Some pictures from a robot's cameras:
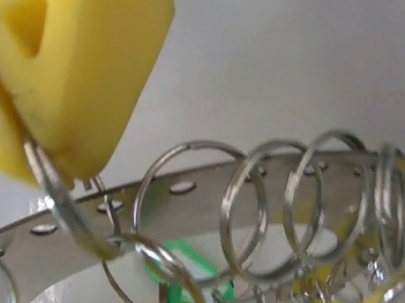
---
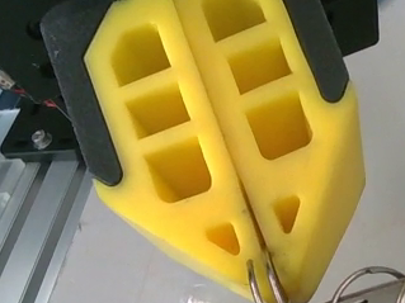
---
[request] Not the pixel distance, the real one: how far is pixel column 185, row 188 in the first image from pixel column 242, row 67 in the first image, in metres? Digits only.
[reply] 0.171
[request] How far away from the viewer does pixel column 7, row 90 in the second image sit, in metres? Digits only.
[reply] 0.423
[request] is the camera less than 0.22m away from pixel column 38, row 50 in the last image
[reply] Yes
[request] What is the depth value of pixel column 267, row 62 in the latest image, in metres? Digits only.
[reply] 0.094
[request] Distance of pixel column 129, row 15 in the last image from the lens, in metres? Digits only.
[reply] 0.099
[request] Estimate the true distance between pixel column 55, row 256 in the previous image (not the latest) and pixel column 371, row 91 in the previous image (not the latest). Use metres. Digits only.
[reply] 0.198
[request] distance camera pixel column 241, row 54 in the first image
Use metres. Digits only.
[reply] 0.266
